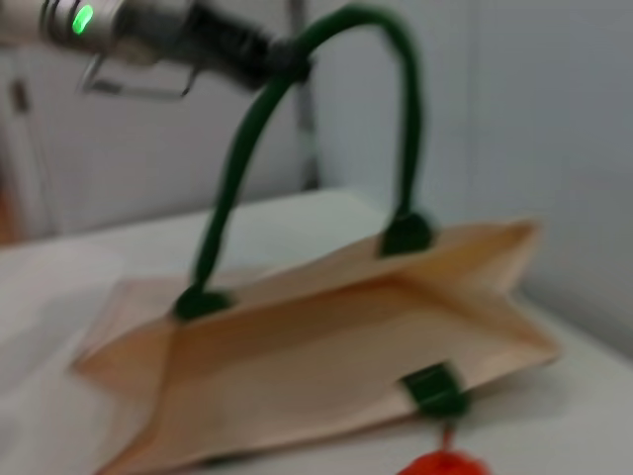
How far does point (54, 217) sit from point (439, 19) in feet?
1.98

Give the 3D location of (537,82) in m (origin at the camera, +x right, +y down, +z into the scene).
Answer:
(0.209, -0.152, 0.589)

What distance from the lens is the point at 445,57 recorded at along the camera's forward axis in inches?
27.78

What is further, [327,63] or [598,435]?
[327,63]

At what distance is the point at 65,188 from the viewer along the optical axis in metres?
0.87

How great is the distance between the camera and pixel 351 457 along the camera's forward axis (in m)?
0.43

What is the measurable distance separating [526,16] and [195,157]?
0.54 meters

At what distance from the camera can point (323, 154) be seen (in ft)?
3.40

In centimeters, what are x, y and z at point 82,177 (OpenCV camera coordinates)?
(-34.8, -8.9, 87.4)

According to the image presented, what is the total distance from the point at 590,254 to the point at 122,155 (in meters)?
0.65

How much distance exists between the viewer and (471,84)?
67.5cm

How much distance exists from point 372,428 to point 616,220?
0.29m

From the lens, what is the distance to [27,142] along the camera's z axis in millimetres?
840

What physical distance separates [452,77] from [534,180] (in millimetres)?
166

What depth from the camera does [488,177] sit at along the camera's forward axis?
68.1 cm

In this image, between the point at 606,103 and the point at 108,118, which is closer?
the point at 606,103

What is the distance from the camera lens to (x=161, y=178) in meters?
0.93

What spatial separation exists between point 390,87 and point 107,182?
0.43 m

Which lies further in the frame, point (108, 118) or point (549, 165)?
point (108, 118)

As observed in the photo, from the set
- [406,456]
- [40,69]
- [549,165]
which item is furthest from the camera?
[40,69]

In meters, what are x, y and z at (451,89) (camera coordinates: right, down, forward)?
(0.151, -0.176, 0.708)

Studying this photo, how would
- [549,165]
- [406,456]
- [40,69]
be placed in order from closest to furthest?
[406,456], [549,165], [40,69]

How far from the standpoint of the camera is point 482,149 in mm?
682
